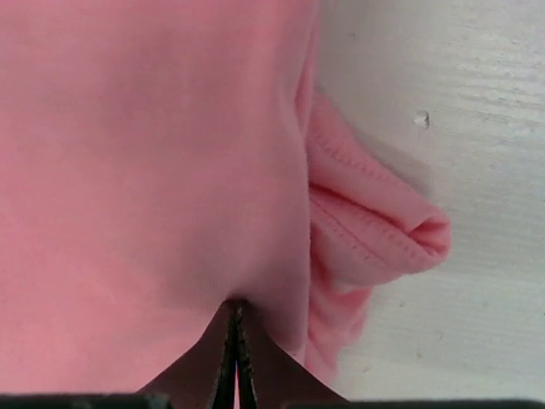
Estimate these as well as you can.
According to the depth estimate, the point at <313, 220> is 134 millimetres from the camera.
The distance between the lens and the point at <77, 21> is 120 millimetres.
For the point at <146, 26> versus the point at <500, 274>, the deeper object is the point at <500, 274>.
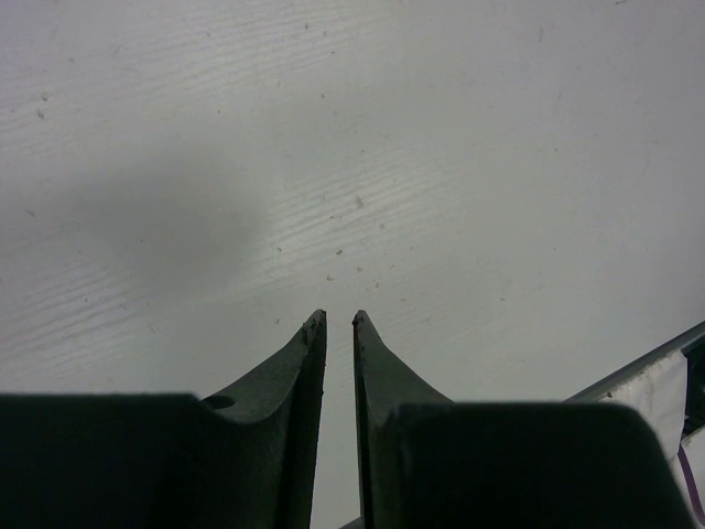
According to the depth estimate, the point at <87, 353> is 201 millimetres from the camera.
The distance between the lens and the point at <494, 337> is 294 millimetres.
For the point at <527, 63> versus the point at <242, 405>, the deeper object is the point at <527, 63>.
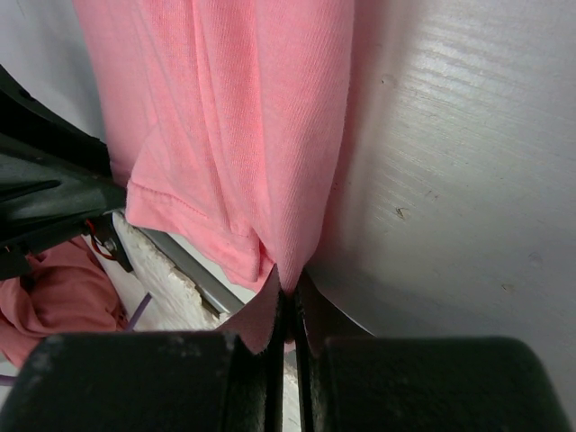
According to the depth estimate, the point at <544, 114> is 65 millimetres from the camera.
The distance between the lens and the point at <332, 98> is 90 millimetres.
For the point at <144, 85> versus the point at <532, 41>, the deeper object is the point at <144, 85>.
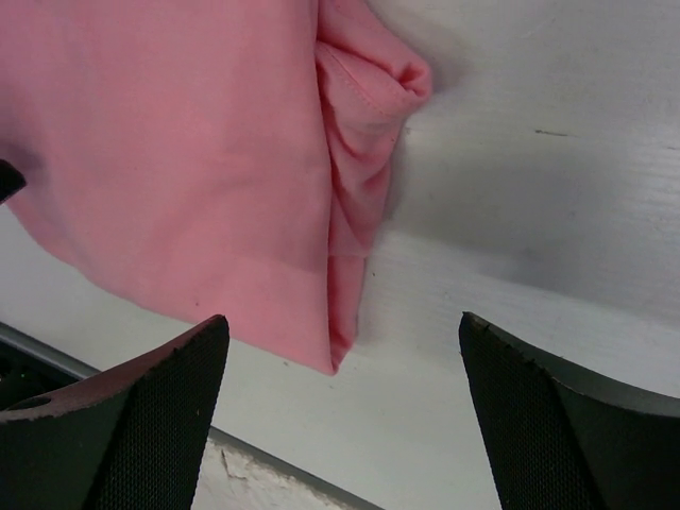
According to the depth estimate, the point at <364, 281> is 199 millimetres from the camera.
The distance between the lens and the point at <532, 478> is 92 millimetres.
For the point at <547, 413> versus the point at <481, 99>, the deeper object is the point at <481, 99>.
